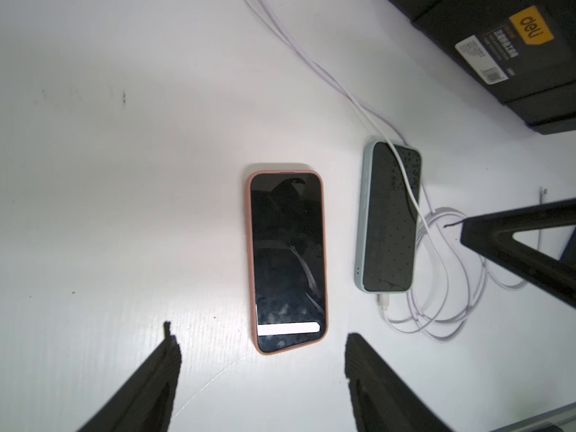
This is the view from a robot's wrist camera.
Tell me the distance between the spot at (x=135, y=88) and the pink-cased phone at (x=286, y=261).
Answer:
Close to 18 centimeters.
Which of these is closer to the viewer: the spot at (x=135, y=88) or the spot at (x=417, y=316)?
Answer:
The nearer one is the spot at (x=135, y=88).
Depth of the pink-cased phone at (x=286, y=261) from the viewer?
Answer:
Roughly 22 centimeters.
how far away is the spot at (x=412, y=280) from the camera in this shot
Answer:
28 centimeters, roughly.
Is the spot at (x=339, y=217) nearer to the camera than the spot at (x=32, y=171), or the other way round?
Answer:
Closer: the spot at (x=32, y=171)
